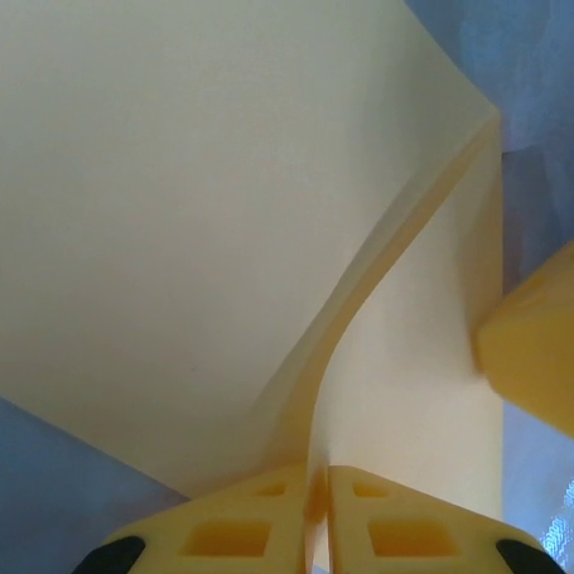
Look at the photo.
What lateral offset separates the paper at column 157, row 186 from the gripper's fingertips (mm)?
Measured sideways from the fingers, the position of the paper at column 157, row 186 is 26 mm left.

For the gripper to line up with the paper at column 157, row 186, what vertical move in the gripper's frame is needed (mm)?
To bring the jaws onto the paper at column 157, row 186 vertically in the wrist view, the gripper should travel 55 mm up.

